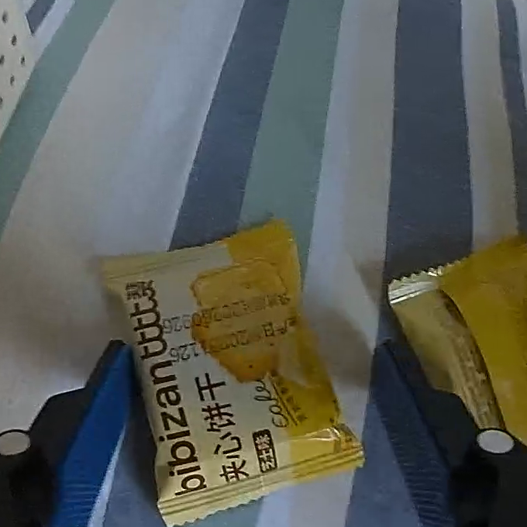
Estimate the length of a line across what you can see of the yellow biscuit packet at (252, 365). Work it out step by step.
Actual size ≈ 4.4 cm
Edges: (142, 392), (317, 350)
Apparent size = √((317 - 142)² + (392 - 350)²) = 180 px
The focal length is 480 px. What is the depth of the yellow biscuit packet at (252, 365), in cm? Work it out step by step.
Distance = focal length × actual size / apparent size = 480 × 4.4 / 180 = 11.7 cm
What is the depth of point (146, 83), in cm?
15.3
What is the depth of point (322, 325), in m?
0.124
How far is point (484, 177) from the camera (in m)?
0.145
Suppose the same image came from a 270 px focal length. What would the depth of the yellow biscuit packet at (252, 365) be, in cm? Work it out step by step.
Distance = focal length × actual size / apparent size = 270 × 4.4 / 180 = 6.6 cm
